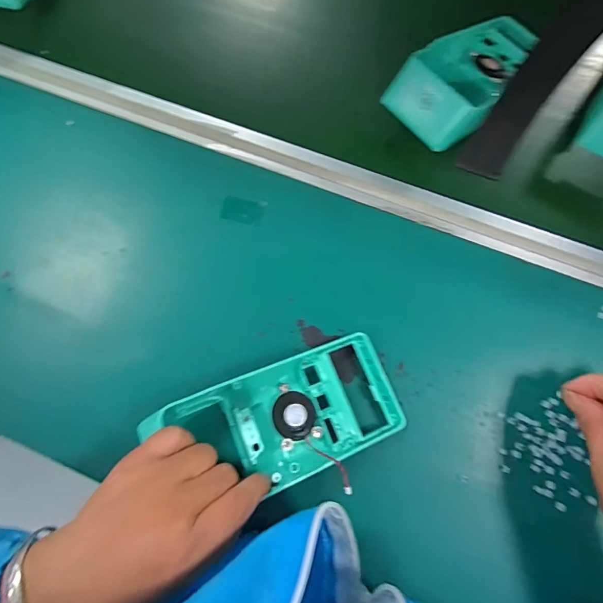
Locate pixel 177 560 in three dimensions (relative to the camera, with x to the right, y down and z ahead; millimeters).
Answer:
(-68, 139, 224)

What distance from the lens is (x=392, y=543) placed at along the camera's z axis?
31.9cm

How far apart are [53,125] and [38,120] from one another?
0.050ft

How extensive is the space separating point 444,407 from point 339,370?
0.290ft

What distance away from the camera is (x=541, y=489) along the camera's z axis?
1.066ft

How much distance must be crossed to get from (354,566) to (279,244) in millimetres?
326

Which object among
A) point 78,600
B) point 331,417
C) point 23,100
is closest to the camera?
point 78,600

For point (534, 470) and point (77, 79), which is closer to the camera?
point (534, 470)

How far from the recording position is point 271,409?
309mm

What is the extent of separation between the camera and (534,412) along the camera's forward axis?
13.25 inches

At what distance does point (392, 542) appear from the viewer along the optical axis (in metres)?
0.319

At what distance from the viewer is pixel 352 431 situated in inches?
12.28

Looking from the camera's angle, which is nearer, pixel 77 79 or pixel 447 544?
pixel 447 544

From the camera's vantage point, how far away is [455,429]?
33.4 cm

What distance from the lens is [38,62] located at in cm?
40.3

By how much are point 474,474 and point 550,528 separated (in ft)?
0.208

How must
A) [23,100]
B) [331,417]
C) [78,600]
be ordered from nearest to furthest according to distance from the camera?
[78,600] < [331,417] < [23,100]

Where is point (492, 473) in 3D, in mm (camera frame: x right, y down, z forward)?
(142, 128, 324)

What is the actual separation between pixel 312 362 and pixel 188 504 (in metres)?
0.131

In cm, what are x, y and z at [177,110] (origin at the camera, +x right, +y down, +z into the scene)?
(-12.8, -19.5, 40.0)

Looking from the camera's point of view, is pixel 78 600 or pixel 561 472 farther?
pixel 561 472

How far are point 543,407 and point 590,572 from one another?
0.371ft

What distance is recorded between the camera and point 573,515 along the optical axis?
1.056 feet
